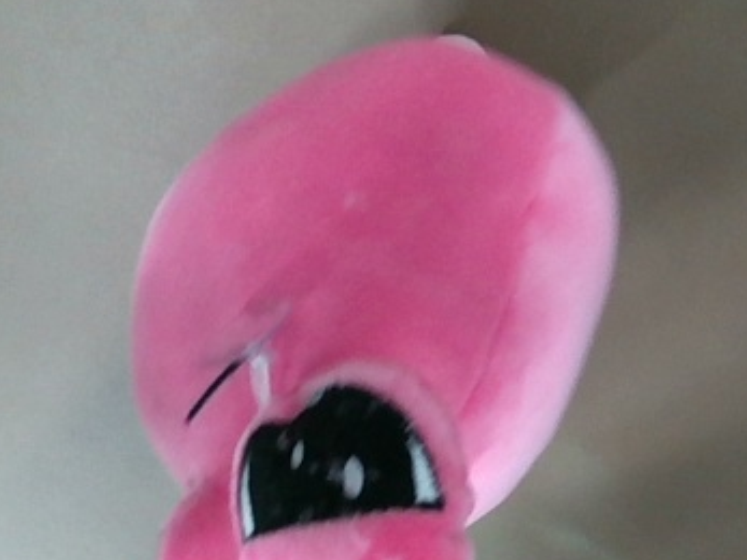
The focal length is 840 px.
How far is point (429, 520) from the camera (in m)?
0.183
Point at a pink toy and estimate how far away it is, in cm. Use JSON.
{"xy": [375, 274], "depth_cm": 23.9}
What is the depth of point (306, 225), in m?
0.246
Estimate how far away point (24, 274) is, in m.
0.743
